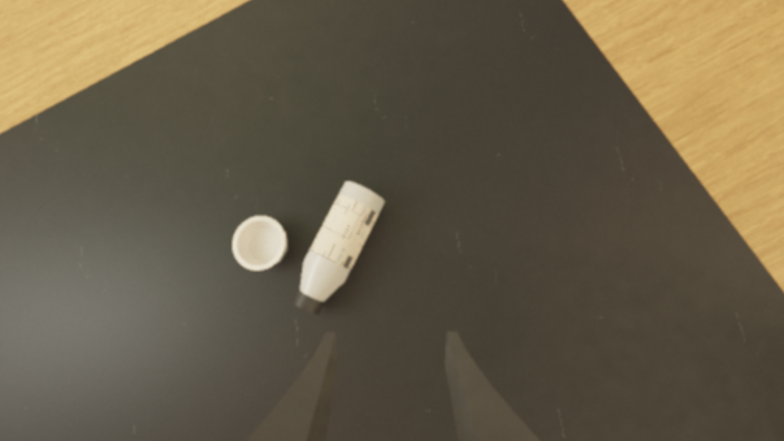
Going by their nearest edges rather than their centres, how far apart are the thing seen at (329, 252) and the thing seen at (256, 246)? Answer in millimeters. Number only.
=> 26
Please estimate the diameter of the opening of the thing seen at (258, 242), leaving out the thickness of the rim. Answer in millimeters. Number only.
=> 47
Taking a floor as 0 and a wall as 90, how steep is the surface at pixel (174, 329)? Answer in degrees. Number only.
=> 0
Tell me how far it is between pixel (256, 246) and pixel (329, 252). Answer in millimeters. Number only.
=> 100
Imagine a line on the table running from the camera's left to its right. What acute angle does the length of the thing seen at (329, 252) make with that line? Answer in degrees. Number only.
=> 64
